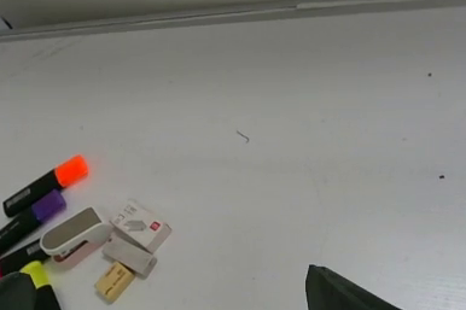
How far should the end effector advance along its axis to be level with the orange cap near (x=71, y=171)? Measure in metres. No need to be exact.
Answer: 0.29
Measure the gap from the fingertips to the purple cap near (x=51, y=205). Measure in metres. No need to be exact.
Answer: 0.38
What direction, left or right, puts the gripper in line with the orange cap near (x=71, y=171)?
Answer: left
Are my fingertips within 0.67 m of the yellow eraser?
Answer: yes
